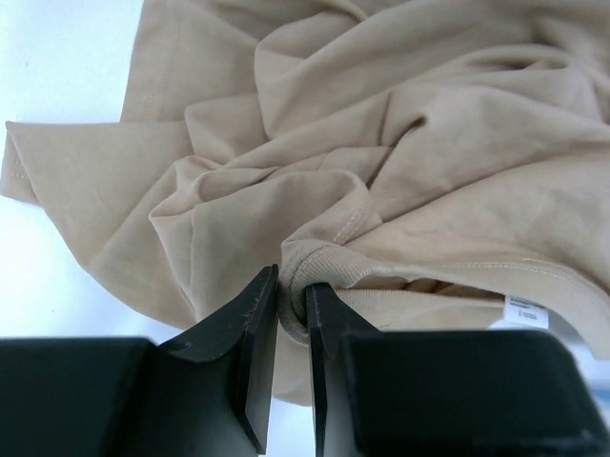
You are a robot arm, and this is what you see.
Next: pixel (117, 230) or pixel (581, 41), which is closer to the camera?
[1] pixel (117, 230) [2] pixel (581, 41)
2
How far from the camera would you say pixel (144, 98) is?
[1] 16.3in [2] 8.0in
2
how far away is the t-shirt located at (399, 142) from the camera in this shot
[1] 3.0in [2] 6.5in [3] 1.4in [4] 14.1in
2
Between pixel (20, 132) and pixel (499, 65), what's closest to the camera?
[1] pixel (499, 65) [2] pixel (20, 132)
1
